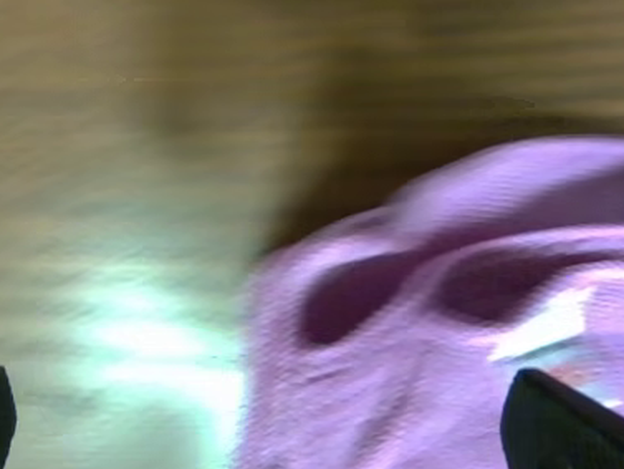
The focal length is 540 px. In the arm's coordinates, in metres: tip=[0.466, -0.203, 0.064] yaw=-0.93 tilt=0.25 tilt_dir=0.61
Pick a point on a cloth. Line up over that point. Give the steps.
Cloth: at (570, 257)
Going straight down, the gripper lands at: (247, 269)
Error right in the picture ≈ 0.088 m
Error up in the picture ≈ 0.009 m
Picture right, in the arm's axes = (cos(yaw), sin(yaw)) = (cos(-0.93), sin(-0.93)) = (0.598, -0.802)
Picture up, in the arm's axes = (-sin(yaw), cos(yaw)) = (0.802, 0.598)
Move = error right × picture right + error up × picture up = 0.088 × (0.598, -0.802) + 0.009 × (0.802, 0.598) = (0.060, -0.065) m
Target = tip + move = (0.466, -0.203) + (0.060, -0.065) = (0.526, -0.268) m
Distance to move = √(0.060² + (-0.065)²) = 0.088 m
Already lined up (within 0.02 m)? 0.088 ≥ 0.02, so no
